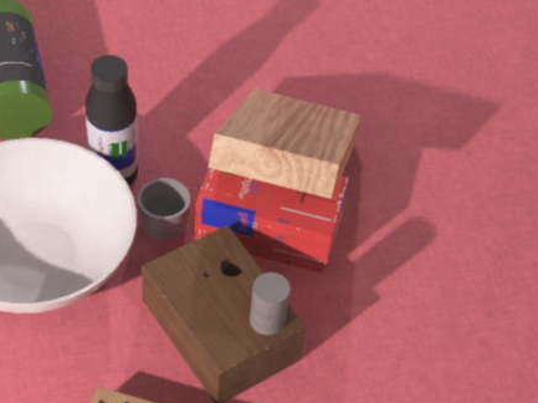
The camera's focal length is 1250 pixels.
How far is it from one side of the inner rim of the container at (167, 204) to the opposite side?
4 centimeters
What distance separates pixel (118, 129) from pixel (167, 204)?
9 centimeters
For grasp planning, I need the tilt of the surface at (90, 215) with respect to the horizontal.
39°
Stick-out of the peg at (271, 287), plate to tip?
5 centimeters
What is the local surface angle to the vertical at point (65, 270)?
88°
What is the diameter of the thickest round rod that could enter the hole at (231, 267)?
2 centimeters
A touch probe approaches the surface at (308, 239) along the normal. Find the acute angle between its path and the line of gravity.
90°
